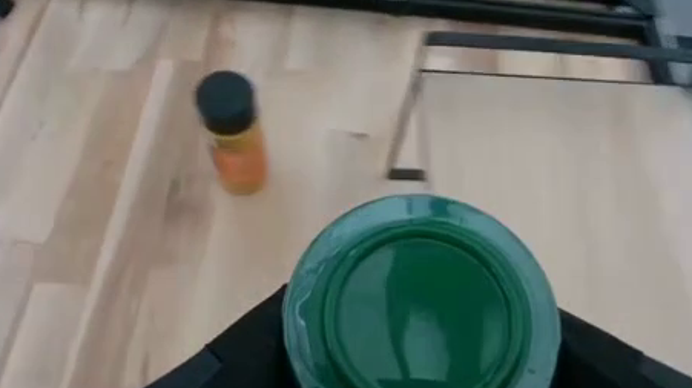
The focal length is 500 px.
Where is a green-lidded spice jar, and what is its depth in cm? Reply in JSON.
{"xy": [421, 330], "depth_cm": 7.6}
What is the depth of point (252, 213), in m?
0.446
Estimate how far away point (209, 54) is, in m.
0.524
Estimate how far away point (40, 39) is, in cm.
51.5
